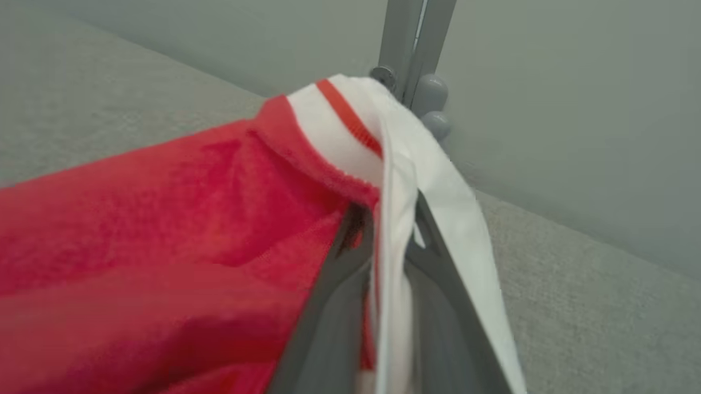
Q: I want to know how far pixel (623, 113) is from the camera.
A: 35.6 centimeters
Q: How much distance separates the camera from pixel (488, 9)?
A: 35.9 centimeters
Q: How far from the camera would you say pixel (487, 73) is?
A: 40.1 centimeters
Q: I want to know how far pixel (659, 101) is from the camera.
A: 33.6 centimeters
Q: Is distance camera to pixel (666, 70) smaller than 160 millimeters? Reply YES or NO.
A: NO
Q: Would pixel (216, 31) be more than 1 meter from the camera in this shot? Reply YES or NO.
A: NO
